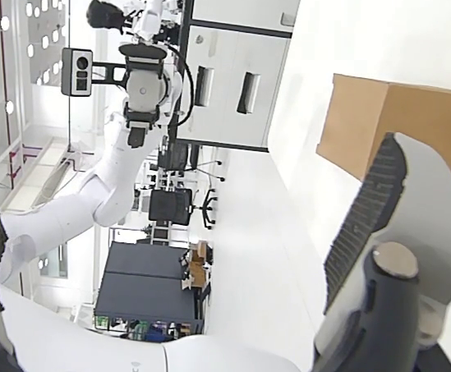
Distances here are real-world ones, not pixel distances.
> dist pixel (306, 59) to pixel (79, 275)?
665.4 centimetres
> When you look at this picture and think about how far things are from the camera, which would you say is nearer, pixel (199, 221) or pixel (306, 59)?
Pixel (306, 59)
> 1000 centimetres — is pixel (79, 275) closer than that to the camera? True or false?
True
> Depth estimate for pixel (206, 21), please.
99.1 centimetres
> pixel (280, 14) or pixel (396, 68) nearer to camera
Pixel (396, 68)
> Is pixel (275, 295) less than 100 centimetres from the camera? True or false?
False
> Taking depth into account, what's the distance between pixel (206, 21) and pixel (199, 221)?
509.1 centimetres
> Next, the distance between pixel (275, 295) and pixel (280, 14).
220.8 centimetres
